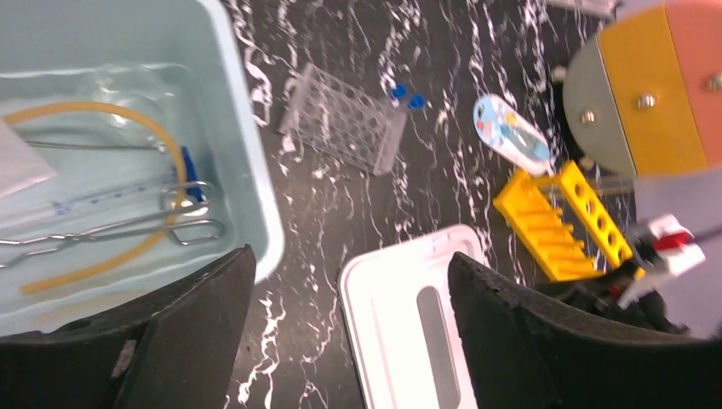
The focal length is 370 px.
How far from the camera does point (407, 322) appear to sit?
0.458m

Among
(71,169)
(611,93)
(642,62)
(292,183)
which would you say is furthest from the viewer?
(611,93)

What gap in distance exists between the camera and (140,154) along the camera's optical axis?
1.140ft

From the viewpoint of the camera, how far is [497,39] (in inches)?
22.39

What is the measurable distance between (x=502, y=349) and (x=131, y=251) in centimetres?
35.7

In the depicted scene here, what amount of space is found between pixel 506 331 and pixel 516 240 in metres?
0.525

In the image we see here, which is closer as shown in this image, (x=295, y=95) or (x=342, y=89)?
(x=295, y=95)

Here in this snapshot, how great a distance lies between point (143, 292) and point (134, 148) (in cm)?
13.7

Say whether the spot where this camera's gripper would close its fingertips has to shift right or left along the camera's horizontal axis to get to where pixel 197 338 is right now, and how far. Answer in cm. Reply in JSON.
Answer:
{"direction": "left", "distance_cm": 3.6}

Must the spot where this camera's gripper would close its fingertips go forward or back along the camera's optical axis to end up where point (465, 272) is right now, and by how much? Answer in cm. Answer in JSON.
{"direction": "back", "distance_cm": 3.4}

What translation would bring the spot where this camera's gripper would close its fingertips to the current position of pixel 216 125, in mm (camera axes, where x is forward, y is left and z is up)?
(170, 117, 89)

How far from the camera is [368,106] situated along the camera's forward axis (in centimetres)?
46.1

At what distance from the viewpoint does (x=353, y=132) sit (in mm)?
448

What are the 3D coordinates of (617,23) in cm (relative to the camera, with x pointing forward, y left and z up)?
(49.4, -35.8, 25.1)

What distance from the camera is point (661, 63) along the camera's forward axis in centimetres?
46.8

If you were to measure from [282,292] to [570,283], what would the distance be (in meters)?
0.324

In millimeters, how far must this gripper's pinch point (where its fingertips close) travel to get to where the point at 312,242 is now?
280

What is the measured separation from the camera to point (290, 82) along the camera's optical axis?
42.3 centimetres

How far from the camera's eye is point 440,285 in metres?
0.482

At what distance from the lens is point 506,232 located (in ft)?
1.820

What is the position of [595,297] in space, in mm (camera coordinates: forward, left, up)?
(318, -211, -78)

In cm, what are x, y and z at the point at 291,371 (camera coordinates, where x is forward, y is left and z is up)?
(40.6, 7.0, -18.2)

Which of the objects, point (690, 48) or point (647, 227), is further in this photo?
point (690, 48)

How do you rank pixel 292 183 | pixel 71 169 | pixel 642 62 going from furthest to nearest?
pixel 642 62 > pixel 292 183 > pixel 71 169

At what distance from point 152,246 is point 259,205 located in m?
0.160

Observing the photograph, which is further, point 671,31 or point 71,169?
point 671,31

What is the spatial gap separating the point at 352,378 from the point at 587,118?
1.685 feet
